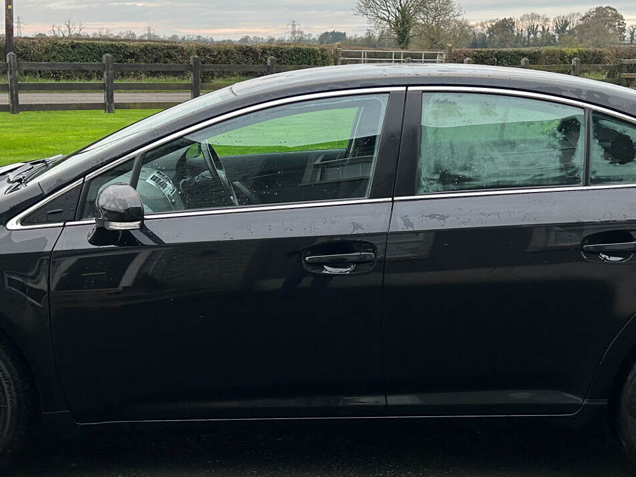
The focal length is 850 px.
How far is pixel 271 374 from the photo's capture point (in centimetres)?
317

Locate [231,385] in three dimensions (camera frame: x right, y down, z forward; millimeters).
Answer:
(-322, 544, 3182)

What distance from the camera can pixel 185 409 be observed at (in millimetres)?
3216

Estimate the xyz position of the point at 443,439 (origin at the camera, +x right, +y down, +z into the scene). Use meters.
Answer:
(0.55, 0.87, 3.72)

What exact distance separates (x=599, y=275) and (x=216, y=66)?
18.3 m

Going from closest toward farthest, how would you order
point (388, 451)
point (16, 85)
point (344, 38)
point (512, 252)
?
point (512, 252) < point (388, 451) < point (16, 85) < point (344, 38)

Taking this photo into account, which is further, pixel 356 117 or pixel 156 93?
pixel 156 93

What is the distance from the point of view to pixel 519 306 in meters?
3.09

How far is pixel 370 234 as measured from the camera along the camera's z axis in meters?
3.07

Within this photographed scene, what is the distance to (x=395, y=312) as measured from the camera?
308 cm

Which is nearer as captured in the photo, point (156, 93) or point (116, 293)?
point (116, 293)

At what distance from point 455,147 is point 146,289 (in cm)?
127

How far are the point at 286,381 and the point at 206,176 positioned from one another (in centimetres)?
83

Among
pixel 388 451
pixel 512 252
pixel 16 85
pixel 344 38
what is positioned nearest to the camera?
pixel 512 252

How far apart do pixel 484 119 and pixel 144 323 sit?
4.90 ft

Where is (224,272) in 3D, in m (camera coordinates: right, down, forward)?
(-0.34, 0.12, 3.07)

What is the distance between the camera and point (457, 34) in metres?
47.2

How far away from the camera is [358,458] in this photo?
3530 millimetres

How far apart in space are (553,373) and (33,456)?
2123 mm

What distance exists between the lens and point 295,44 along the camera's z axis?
113 feet

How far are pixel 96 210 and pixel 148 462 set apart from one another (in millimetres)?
1080

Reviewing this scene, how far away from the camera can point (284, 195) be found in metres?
3.20

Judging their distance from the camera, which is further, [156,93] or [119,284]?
[156,93]
